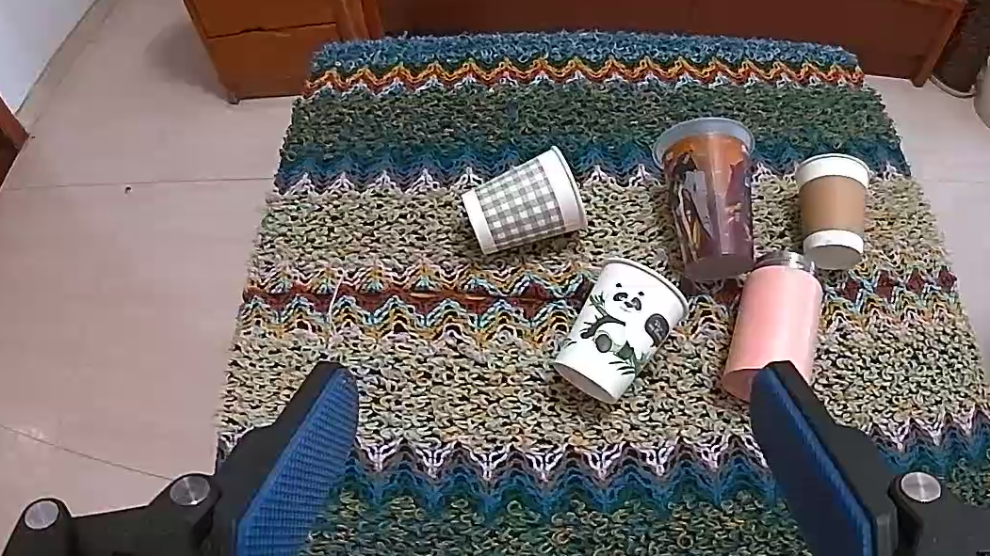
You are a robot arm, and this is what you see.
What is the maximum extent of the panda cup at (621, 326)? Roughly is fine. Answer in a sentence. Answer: The true length of the panda cup at (621, 326), not its pixel size, is 10cm.
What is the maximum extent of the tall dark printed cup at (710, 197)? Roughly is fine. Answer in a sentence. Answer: The true length of the tall dark printed cup at (710, 197), not its pixel size, is 13cm.
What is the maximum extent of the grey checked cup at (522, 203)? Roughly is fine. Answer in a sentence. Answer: The true length of the grey checked cup at (522, 203), not its pixel size, is 9cm.
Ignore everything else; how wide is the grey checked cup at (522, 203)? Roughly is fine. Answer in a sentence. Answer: Edge to edge, the grey checked cup at (522, 203) spans 6cm.
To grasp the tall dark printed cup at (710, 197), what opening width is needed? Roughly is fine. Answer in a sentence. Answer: To grasp the tall dark printed cup at (710, 197), the gripper must open about 7cm.
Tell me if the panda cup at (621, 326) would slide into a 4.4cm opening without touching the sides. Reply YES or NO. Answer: NO
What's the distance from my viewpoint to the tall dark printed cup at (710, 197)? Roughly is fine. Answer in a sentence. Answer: From the viewpoint of this photo, the tall dark printed cup at (710, 197) is 44cm away.
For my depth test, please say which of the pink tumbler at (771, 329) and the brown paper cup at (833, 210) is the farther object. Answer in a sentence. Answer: Out of the pink tumbler at (771, 329) and the brown paper cup at (833, 210), the one further from the camera is the brown paper cup.
